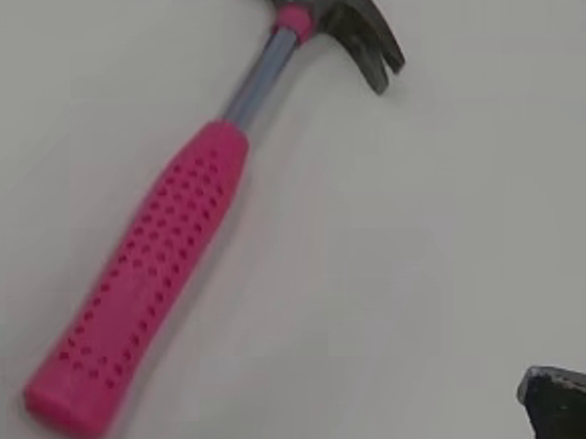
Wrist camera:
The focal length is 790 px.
(1) Given pixel [75, 375] and pixel [321, 260], return the one closer to the camera.
Solution: Pixel [75, 375].
(2) Tell me the distance between the camera and the hammer at [200, 234].
Solution: 21.7 centimetres.
(3) which is deeper pixel [55, 343] or pixel [319, 198]
Solution: Pixel [319, 198].
(4) Which is at less depth: pixel [244, 198] or pixel [37, 373]?
Solution: Pixel [37, 373].
